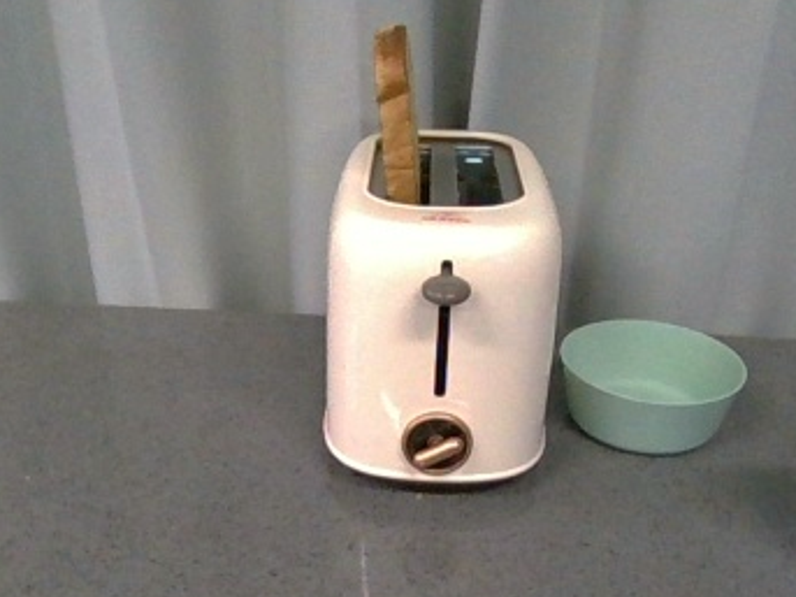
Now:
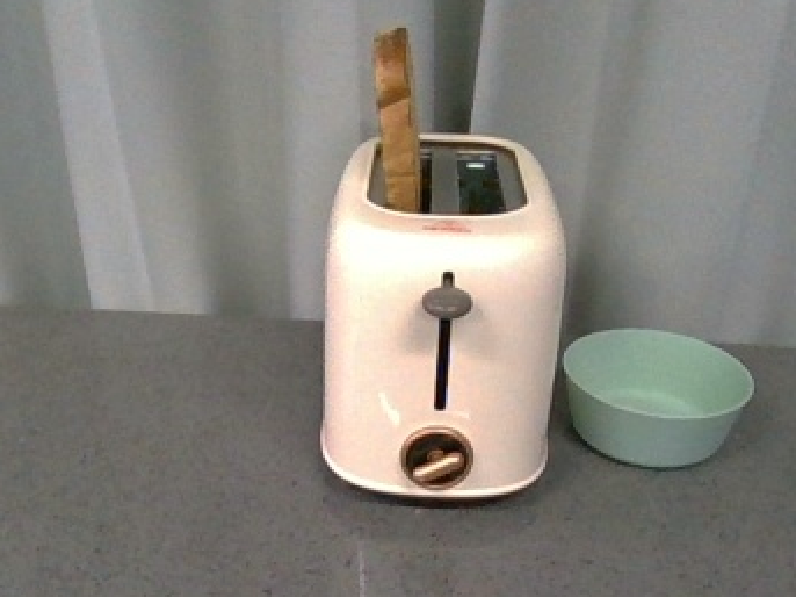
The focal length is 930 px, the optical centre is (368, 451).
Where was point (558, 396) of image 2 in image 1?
[555, 384]
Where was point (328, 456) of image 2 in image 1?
[331, 443]
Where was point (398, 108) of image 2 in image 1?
[397, 102]
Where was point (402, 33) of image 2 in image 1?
[401, 31]
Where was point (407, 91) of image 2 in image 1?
[406, 87]
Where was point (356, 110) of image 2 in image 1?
[357, 106]
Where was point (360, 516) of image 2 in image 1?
[363, 501]
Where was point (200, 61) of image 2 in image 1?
[204, 60]
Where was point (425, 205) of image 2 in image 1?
[425, 198]
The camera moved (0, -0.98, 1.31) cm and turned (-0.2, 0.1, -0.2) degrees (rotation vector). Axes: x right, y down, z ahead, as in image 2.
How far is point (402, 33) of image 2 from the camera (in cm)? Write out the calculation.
Same point in image 1: (401, 31)
Lens distortion: small
Without the rotation = (401, 31) rotated by (0.2, -0.1, 0.2) degrees = (401, 27)
Disparity in y = 27 - 33 = -6 px, too small to triangulate
Depth ≈ 49.9 cm
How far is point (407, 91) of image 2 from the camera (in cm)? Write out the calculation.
Same point in image 1: (406, 87)
Lens distortion: small
Without the rotation = (406, 87) rotated by (0.2, -0.1, 0.2) degrees = (406, 83)
Disparity in y = 83 - 91 = -8 px, too small to triangulate
Depth ≈ 49.8 cm
